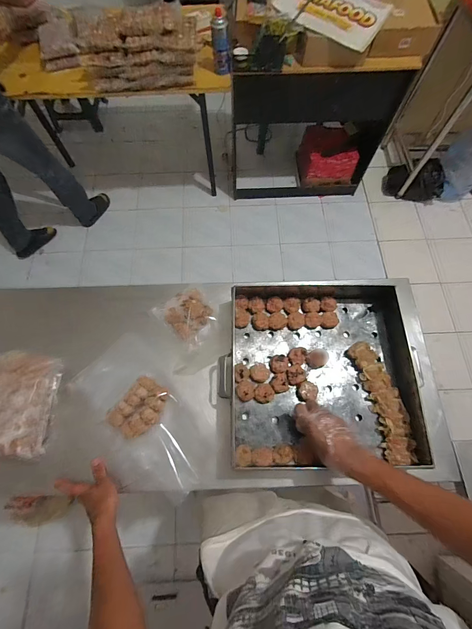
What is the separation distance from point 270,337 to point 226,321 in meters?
0.121

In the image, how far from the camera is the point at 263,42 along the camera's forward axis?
1.121 metres

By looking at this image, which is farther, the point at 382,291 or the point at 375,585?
the point at 382,291

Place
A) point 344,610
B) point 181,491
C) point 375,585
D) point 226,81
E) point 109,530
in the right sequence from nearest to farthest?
point 344,610 → point 375,585 → point 109,530 → point 181,491 → point 226,81

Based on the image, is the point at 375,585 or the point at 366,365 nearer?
the point at 375,585

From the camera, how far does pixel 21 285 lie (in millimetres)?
1763

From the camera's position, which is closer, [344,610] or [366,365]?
[344,610]

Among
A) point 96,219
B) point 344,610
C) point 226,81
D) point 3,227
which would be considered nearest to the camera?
point 344,610

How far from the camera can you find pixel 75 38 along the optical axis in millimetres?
1214

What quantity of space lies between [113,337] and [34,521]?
1078 millimetres

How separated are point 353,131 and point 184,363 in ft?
5.761

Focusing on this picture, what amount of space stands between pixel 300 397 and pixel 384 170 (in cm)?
189.2

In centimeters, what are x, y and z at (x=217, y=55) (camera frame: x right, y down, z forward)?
(-7.3, -102.9, 114.4)

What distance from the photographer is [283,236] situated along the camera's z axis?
1834mm

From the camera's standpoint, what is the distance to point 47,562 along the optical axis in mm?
1252

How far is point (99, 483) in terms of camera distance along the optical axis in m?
0.598

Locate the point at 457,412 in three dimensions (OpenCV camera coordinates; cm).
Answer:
(112.0, 49.3, 145.2)

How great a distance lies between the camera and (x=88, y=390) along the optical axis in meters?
0.702

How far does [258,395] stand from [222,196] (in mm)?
1539

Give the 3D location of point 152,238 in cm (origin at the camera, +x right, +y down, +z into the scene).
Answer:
(-59.2, -53.8, 204.1)

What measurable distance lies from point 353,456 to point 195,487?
32.7cm

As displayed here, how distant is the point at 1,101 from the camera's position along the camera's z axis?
1216mm

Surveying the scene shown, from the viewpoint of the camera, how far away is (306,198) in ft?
6.436
